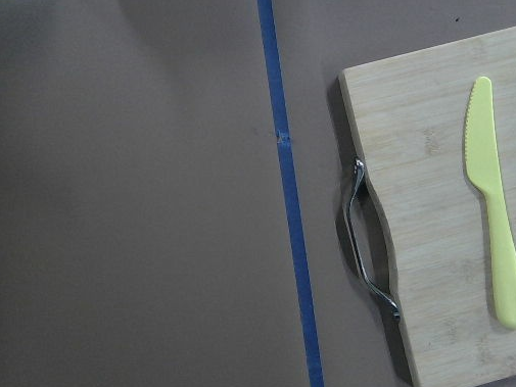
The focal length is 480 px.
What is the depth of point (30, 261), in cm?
33.0
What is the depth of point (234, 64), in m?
0.338
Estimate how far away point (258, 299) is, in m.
0.338
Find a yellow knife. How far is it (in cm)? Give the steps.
Location: (494, 210)
Edges: (472, 88), (512, 329)
Span in the image = √((512 − 472)² + (329 − 88)²) = 244 px
Actual span ≈ 17.0 cm
Distance from the camera = focal length × actual span / span in the image = 480 × 17.0 / 244 = 33.4 cm
